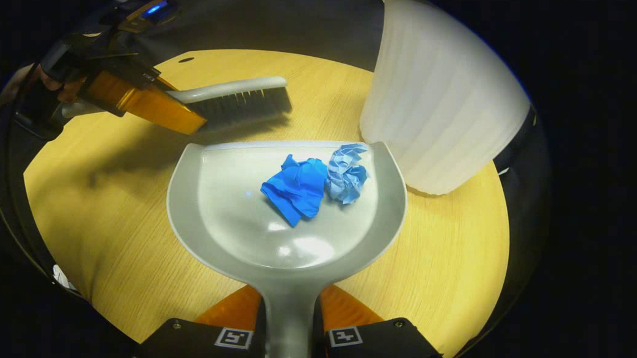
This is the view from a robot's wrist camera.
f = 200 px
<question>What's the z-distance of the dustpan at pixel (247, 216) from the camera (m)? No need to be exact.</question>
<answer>0.15 m.</answer>
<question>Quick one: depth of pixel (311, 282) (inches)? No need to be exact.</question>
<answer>5 in.</answer>
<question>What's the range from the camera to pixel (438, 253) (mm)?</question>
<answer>175 mm.</answer>
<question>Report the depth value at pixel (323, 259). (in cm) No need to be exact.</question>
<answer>14 cm.</answer>
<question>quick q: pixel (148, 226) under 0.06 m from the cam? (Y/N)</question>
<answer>N.</answer>
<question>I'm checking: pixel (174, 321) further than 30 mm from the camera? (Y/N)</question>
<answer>Y.</answer>
